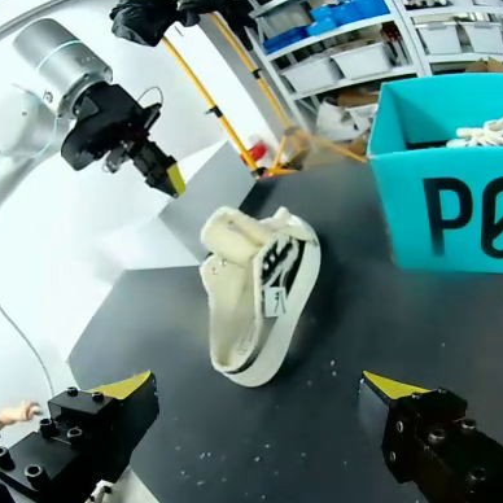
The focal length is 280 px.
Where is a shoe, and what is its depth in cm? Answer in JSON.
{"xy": [259, 275], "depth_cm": 29.2}
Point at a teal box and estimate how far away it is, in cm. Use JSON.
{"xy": [467, 213], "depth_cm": 19.8}
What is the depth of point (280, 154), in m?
2.106
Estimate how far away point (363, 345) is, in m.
0.275
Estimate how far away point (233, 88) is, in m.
1.850
